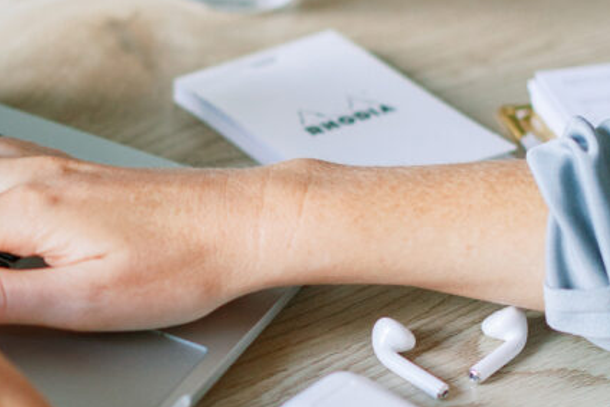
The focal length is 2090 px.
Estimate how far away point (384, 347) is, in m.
0.64
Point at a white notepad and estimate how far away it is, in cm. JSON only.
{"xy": [333, 108], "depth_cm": 73.7}
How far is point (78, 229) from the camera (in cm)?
62.9
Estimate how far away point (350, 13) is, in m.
0.80
